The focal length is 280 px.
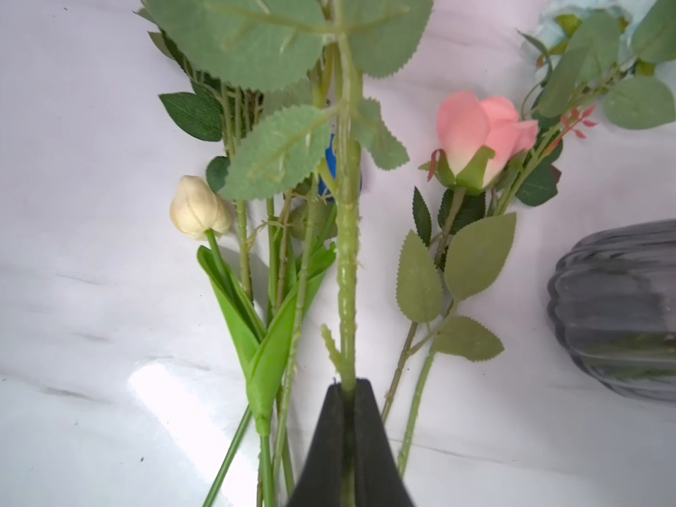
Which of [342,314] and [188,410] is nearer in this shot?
[342,314]

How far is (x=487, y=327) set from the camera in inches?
7.97

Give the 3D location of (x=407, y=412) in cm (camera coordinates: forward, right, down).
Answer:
(19.4, 4.7, 10.0)

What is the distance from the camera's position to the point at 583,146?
0.224m

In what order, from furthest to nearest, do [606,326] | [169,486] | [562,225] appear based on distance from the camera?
1. [562,225]
2. [169,486]
3. [606,326]

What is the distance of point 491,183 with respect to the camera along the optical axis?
7.04 inches

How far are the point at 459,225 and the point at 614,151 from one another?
156 mm

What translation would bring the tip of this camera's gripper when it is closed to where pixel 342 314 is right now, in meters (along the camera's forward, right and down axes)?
(-0.015, -0.001, -0.031)

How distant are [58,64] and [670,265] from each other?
0.445 metres

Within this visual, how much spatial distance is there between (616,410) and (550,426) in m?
0.047

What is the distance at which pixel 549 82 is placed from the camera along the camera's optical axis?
0.603 ft

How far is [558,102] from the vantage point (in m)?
0.176

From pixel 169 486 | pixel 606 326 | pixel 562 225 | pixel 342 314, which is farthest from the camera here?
pixel 562 225

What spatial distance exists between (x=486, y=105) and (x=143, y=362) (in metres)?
0.277

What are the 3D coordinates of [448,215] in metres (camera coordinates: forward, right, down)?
(0.194, 0.076, -0.025)

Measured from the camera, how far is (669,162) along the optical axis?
221 mm

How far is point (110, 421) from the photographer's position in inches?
7.65

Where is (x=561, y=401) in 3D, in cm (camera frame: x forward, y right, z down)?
(19.4, 15.3, 9.4)

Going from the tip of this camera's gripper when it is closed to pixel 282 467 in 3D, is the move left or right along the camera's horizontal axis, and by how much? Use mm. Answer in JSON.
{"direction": "left", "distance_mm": 38}

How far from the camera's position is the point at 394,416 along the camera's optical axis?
0.193 metres

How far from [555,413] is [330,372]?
15.5 cm

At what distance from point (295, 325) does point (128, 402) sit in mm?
128

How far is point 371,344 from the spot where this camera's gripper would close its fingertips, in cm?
10.7

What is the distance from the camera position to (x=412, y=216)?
216mm

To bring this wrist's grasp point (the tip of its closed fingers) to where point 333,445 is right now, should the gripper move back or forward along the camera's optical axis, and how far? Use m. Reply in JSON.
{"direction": "back", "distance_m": 0.025}

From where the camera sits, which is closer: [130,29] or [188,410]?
[188,410]

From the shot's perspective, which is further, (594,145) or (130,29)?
(130,29)
